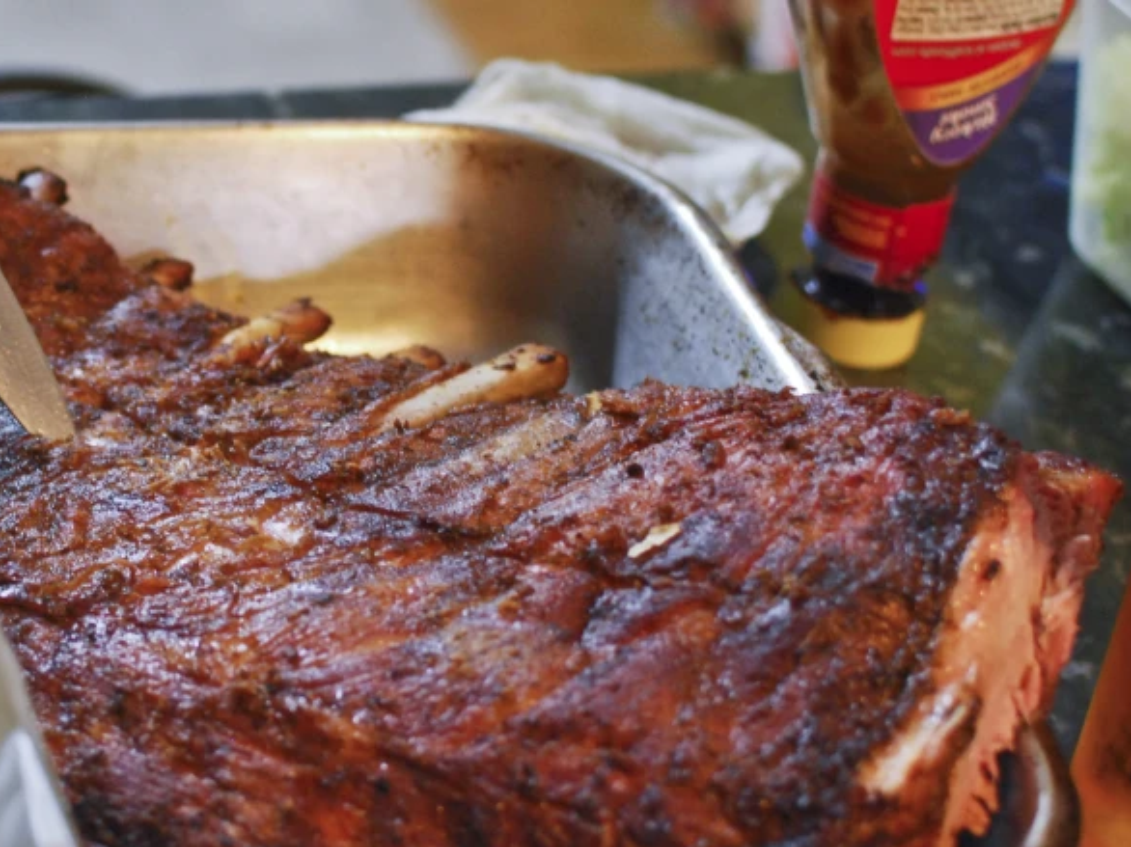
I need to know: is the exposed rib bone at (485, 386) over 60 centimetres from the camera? no
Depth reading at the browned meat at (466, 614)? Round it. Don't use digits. thirty-five centimetres
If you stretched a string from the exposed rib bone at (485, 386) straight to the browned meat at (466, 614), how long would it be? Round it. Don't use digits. nine centimetres
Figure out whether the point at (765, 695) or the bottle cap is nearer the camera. the point at (765, 695)
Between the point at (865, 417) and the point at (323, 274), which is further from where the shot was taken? the point at (323, 274)
